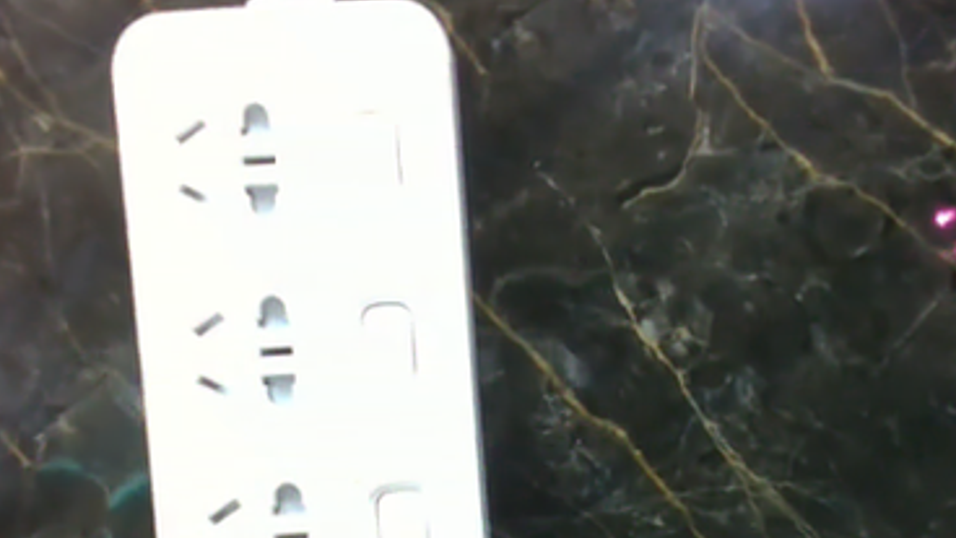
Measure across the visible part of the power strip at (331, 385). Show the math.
Real size ≈ 7.0 cm
Edge pixels: (147, 402), (471, 373)
Size in the image = √((471 - 147)² + (402 - 373)²) = 325 px
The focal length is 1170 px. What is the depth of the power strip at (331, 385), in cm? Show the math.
Depth = focal length × real size / size in the image = 1170 × 7.0 / 325 = 25.2 cm
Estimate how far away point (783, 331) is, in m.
0.279
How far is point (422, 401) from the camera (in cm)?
25.5
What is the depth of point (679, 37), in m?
0.275
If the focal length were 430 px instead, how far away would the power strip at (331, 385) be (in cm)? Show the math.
Depth = focal length × real size / size in the image = 430 × 7.0 / 325 = 9.3 cm
